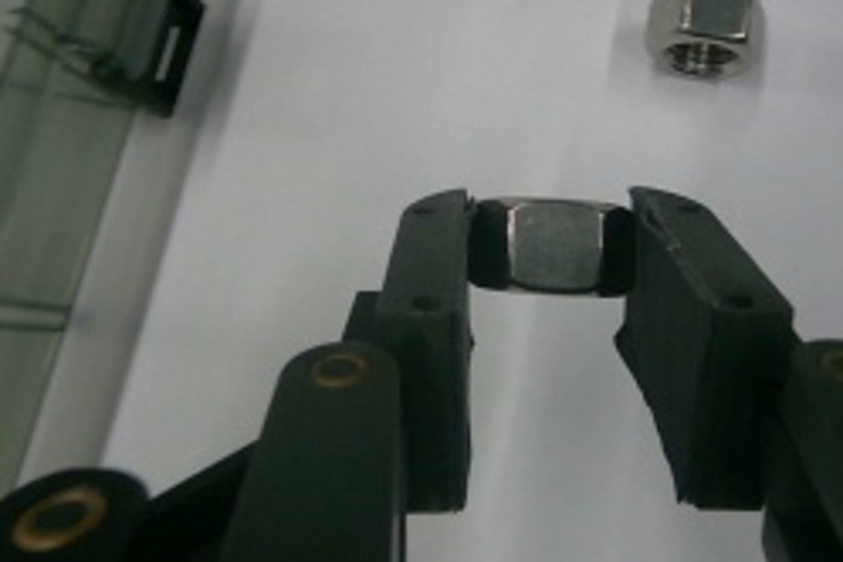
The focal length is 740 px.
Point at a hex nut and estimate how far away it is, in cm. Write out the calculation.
Location: (702, 25)
Opposite edges: (648, 28), (760, 28)
Size in the image = 760 - 648 = 112 px
Actual size ≈ 2.1 cm
Depth = focal length · actual size / size in the image = 740 · 2.1 / 112 = 13.9 cm
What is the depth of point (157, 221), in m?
0.157
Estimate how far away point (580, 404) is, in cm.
14.5
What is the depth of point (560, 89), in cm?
16.0
